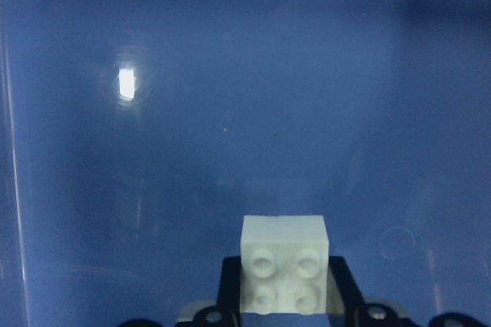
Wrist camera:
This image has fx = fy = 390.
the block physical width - 32 mm
